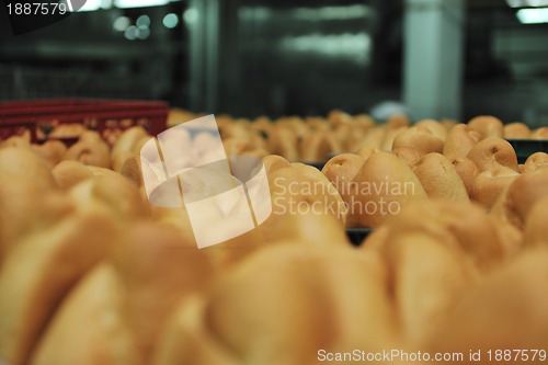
Seen from the camera, the bread roll near x=451, y=230 lies at a depth of 85 cm.
Of the pair pixel x=511, y=308 and pixel x=98, y=186, the one farther out is pixel x=98, y=186.
The direct distance between pixel x=158, y=236 and the bread roll near x=451, y=230 works out to 21 cm.
distance from pixel x=98, y=186 to pixel x=511, y=308 is roughly 33 cm
